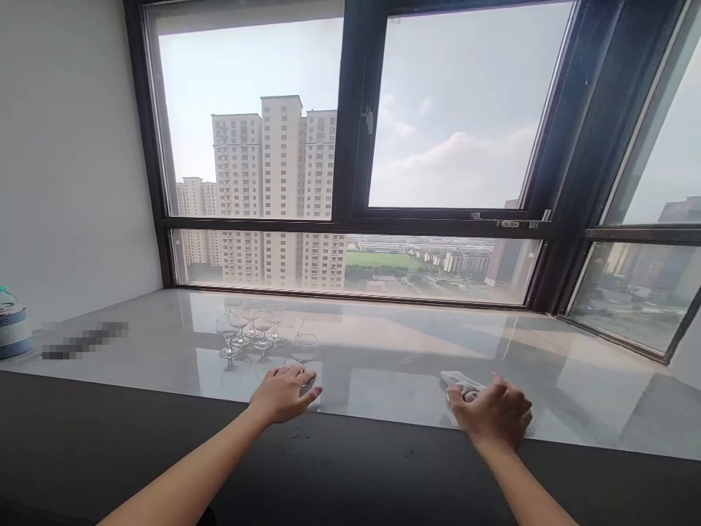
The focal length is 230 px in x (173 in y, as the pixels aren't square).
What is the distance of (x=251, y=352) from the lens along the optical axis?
639 millimetres

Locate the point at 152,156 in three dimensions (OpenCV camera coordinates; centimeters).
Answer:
(-86.5, -62.7, 87.4)

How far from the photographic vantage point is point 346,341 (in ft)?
2.20

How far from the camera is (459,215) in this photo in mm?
1033

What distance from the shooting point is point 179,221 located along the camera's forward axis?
3.332 feet

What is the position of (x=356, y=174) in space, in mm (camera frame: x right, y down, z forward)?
(20, -470, 930)

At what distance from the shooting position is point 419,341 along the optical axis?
72.0 cm

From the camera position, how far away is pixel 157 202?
938 mm

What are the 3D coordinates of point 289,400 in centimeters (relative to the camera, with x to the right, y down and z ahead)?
(-11.0, 32.5, 38.9)

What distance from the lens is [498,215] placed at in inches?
41.81

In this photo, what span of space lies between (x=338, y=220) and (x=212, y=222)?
795mm

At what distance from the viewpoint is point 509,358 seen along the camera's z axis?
0.71m

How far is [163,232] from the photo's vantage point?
989mm
